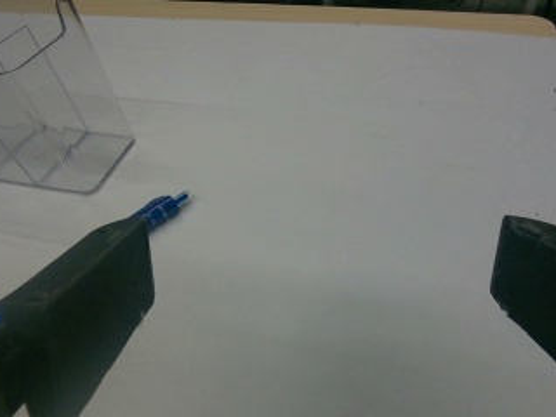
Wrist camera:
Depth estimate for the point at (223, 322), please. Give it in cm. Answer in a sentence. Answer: Looking through the camera, the point at (223, 322) is about 18.0 centimeters away.
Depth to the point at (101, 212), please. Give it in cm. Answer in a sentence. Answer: The z-distance from the camera to the point at (101, 212) is 23.3 centimeters.
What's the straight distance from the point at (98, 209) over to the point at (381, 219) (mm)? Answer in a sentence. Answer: The straight-line distance between the point at (98, 209) and the point at (381, 219) is 170 millimeters.
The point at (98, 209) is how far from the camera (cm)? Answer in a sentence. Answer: From the viewpoint of this photo, the point at (98, 209) is 23.5 centimeters away.
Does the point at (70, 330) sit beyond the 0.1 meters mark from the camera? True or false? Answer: false
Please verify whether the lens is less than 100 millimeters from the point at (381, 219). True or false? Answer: false
